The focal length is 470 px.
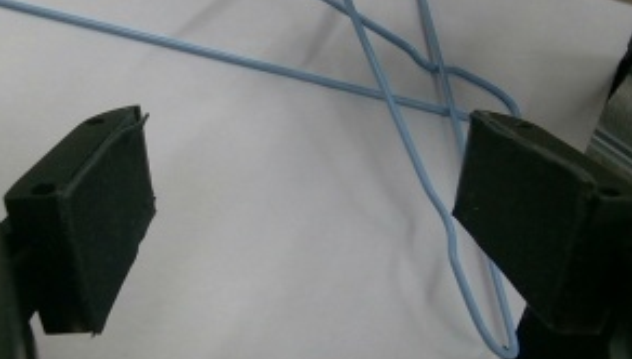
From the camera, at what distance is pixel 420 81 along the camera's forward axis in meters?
0.318

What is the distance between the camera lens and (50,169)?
0.076 metres

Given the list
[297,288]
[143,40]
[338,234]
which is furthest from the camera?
[143,40]

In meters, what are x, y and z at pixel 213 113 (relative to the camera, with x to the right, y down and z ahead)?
(-0.058, -0.037, 0.260)

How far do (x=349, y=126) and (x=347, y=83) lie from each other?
0.102ft

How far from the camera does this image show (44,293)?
0.075 metres

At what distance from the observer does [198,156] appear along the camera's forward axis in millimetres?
245

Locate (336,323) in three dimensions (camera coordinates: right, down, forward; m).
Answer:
(0.009, 0.069, 0.224)

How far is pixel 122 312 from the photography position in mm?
198

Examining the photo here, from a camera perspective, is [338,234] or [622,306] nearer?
[622,306]

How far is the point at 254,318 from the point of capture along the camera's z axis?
0.213 meters

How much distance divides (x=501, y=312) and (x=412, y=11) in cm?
21.8

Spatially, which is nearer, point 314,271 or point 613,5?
point 314,271

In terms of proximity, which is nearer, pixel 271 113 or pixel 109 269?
pixel 109 269

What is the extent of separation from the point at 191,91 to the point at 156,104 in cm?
2.2

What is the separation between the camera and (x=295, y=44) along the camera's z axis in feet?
0.995

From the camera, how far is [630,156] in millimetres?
1314

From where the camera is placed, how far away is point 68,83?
24.3cm

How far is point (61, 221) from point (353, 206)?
0.648 ft

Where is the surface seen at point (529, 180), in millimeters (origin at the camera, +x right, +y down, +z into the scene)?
(41, 0, 94)

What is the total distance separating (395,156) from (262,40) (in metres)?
0.111

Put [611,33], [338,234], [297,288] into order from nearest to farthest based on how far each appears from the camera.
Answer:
[297,288] < [338,234] < [611,33]

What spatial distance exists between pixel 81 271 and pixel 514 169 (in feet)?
0.275
